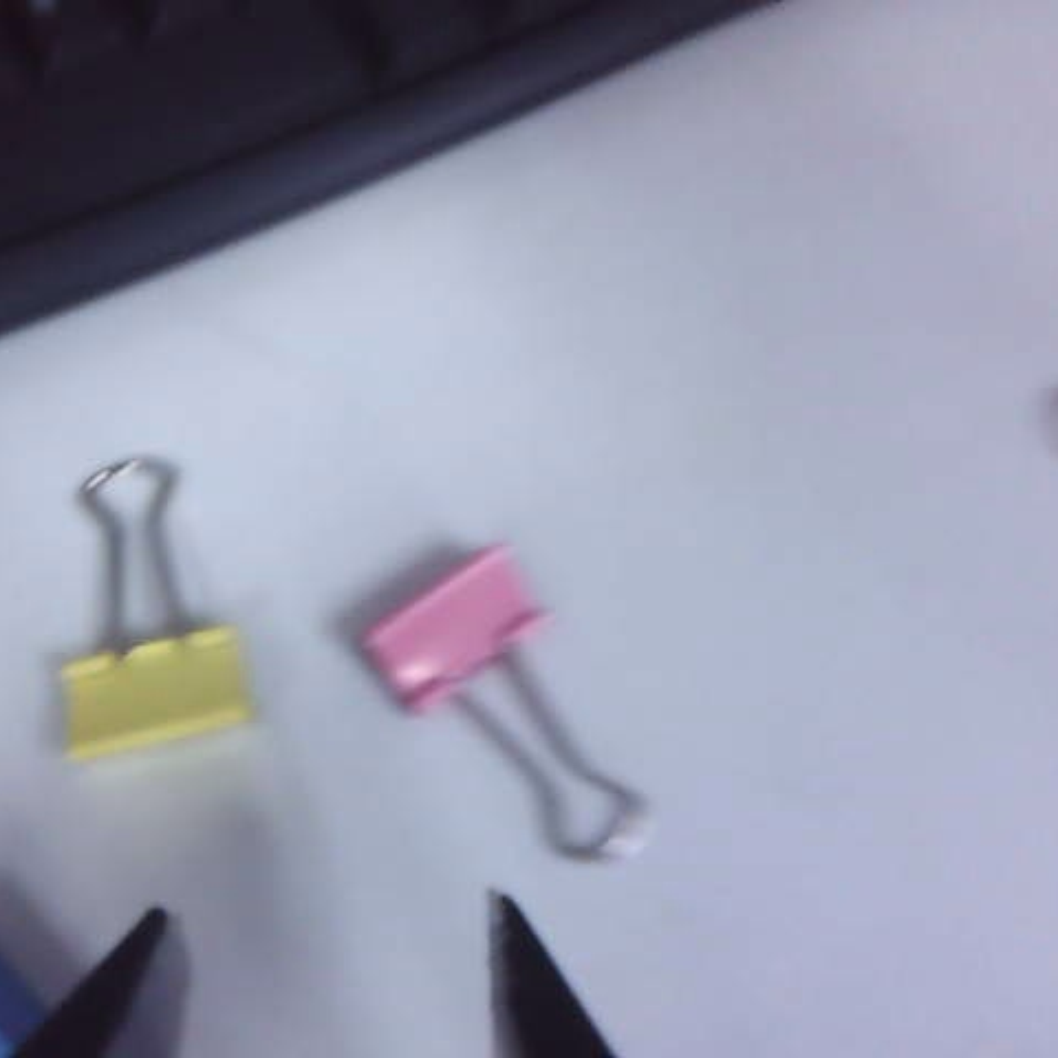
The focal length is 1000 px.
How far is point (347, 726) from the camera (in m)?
0.148
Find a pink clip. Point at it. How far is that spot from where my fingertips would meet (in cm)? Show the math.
Where the fingertips would meet: pixel (335, 932), depth ≈ 9.5 cm
Pink clip: pixel (474, 616), depth ≈ 15.0 cm
Forward = object depth - fingertip depth = 15.0 - 9.5 = 5.5 cm
Right of the fingertips ≈ 1.6 cm
Down from the fingertips ≈ -2.5 cm
Distance = sqrt(forward^2 + right^2 + down^2) = sqrt(5.5^2 + 1.6^2 + (-2.5)^2) = 6.2 cm
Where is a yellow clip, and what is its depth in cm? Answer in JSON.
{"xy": [166, 688], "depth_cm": 14.4}
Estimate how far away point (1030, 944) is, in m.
0.141
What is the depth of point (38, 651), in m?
0.150
